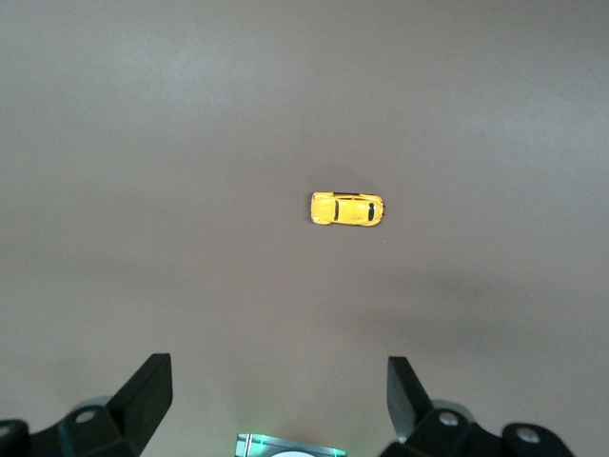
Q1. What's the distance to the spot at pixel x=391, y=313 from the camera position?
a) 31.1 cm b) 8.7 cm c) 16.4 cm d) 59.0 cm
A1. d

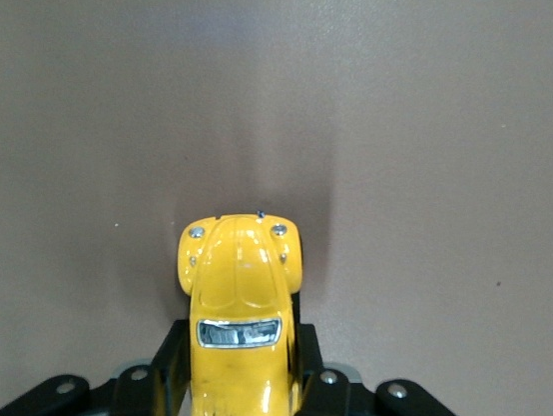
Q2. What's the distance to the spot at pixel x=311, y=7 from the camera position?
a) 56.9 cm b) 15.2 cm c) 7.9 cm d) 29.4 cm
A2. b

